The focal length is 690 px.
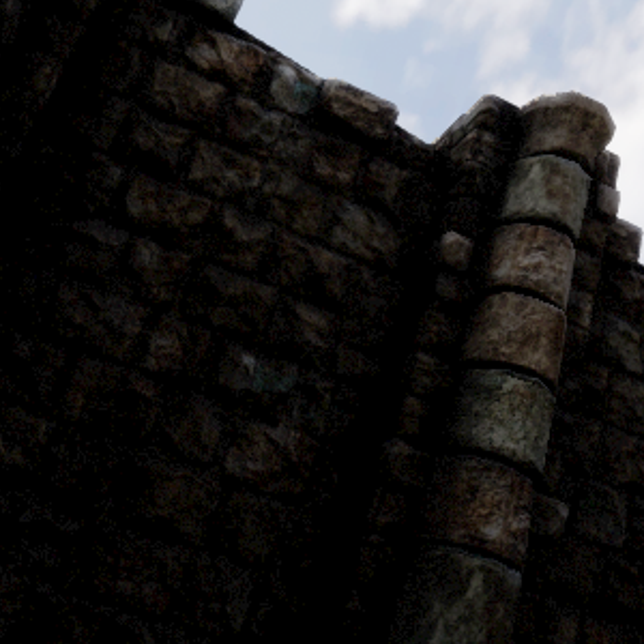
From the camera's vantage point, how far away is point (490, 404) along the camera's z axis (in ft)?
15.5

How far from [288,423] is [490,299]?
1.68 m

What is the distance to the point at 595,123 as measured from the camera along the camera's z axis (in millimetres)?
5890

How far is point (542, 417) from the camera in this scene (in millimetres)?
4822

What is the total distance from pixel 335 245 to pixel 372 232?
1.12ft

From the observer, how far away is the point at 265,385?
469cm

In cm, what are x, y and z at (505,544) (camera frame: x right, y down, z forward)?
(107, 135, 434)

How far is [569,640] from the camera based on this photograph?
508 cm

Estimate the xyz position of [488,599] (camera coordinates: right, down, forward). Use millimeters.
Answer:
(945, 1627, 4159)

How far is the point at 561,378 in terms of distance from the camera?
17.8 ft

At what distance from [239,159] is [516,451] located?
2.77 metres

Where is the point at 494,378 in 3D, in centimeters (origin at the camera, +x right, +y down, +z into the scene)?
(109, 39, 482)

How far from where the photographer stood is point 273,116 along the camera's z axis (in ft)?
17.8

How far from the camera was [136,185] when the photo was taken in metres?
4.74

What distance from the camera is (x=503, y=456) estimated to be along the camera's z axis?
15.0ft

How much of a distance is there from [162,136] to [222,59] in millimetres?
879
